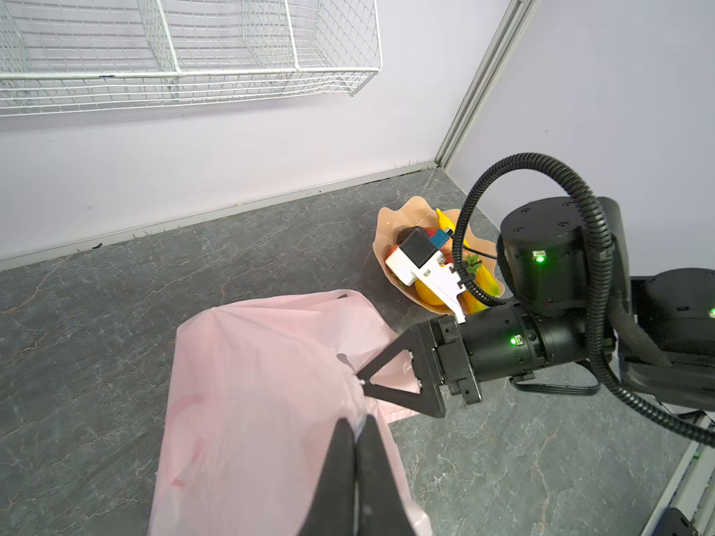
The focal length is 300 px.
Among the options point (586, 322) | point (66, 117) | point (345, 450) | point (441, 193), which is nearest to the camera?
point (345, 450)

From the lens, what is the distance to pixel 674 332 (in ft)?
0.633

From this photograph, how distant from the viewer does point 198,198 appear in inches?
21.40

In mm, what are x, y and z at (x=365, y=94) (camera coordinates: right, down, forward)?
(15, -313, 576)

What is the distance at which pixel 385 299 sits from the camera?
54.2 cm

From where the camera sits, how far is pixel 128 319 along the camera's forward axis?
41.9 cm

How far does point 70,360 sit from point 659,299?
60.3cm

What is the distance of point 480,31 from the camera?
0.614m

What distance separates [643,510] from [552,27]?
769 millimetres

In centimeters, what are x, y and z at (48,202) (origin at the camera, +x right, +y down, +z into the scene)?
(-44.2, -8.8, 41.7)

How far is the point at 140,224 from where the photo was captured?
51.5cm

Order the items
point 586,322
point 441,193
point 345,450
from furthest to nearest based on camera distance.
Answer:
1. point 441,193
2. point 586,322
3. point 345,450

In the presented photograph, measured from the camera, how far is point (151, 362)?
1.305ft

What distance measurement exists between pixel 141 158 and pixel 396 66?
46.4cm

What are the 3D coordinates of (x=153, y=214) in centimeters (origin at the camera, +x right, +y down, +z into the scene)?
(-36.0, -8.8, 51.8)

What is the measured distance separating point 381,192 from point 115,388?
1.899 feet

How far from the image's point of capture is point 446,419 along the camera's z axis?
17.80 inches

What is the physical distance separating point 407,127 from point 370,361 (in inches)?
23.15

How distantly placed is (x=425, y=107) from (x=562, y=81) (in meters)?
0.262

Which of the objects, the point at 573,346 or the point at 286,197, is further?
the point at 286,197

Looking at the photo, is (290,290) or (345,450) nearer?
(345,450)

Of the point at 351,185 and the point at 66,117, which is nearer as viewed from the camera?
the point at 66,117

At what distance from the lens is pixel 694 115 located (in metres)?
0.470
